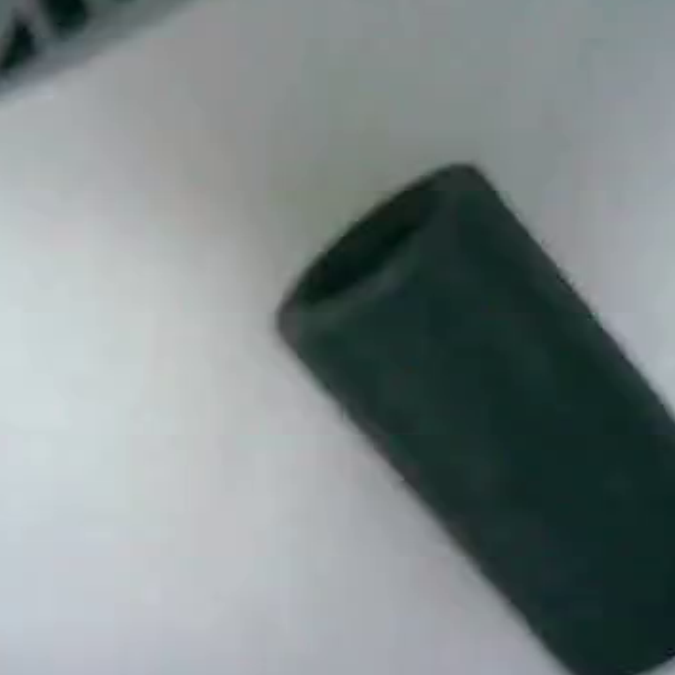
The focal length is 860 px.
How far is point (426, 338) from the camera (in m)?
0.061
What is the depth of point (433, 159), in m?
0.070
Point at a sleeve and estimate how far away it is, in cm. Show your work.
Location: (519, 422)
Edges: (430, 510), (624, 352)
Size in the image = sqrt((624 - 430)^2 + (510 - 352)^2) = 250 px
Real size: about 1.9 cm
Depth = focal length * real size / size in the image = 860 * 1.9 / 250 = 6.5 cm
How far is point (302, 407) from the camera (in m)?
0.072
